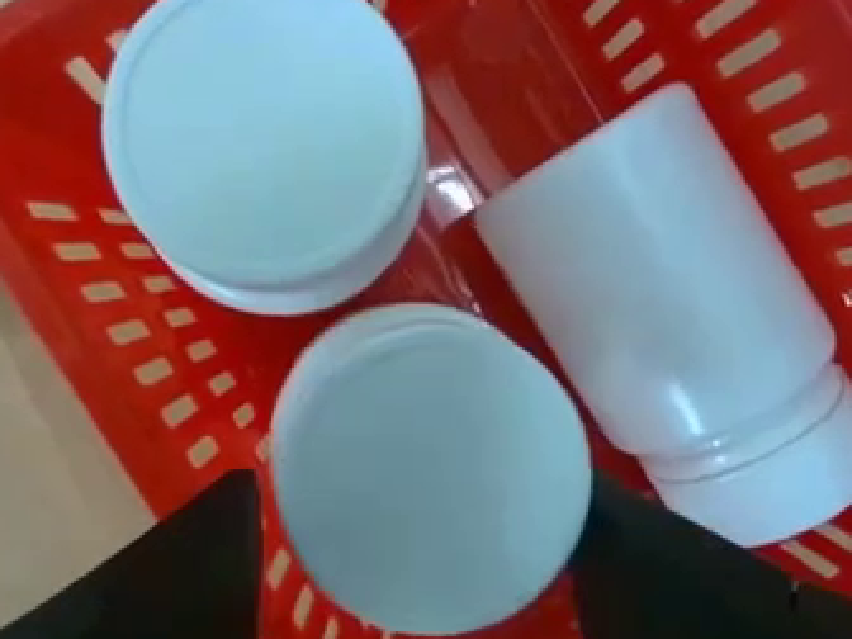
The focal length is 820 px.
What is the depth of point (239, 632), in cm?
8.9
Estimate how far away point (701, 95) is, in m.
0.139
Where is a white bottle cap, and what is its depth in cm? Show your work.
Location: (264, 107)
Opposite edges: (105, 139), (422, 139)
Size in the image = 422 - 105 = 317 px
True size ≈ 3.6 cm
Depth = focal length · true size / size in the image = 820 · 3.6 / 317 = 9.3 cm
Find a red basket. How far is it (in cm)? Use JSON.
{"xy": [564, 3], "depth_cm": 15.5}
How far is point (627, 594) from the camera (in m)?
0.086
